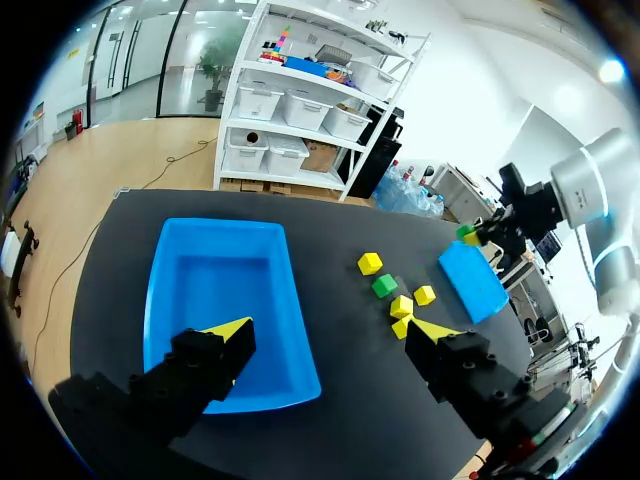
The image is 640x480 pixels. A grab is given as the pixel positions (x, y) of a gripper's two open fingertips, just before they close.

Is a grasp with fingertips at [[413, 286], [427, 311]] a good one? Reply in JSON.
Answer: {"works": true}

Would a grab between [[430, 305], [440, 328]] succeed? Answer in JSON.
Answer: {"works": false, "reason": "finger_hits_object"}

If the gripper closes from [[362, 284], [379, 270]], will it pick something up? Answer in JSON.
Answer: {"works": false, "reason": "slips"}

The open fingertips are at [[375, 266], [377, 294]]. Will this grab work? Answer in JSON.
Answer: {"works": false, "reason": "slips"}

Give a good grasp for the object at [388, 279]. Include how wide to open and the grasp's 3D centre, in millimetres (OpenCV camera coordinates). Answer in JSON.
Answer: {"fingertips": [[371, 278], [388, 301]], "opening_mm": 56, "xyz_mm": [92, 84, 375]}

